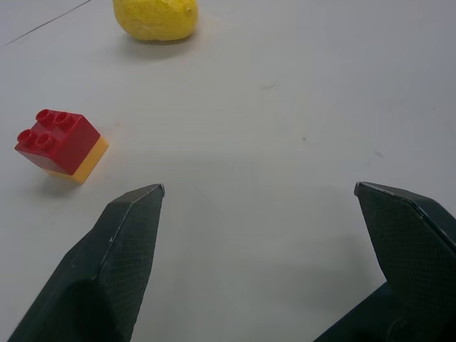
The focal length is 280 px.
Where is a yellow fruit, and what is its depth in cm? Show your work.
Location: (147, 19)
Opposite edges: (117, 20), (197, 20)
Size in pixels = 197 − 117 = 80 px
Real size ≈ 6.2 cm
Depth = focal length × real size ÷ size in pixels = 280 × 6.2 ÷ 80 = 21.7 cm
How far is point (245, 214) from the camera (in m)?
0.124
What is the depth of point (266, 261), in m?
0.110
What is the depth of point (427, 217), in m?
0.066
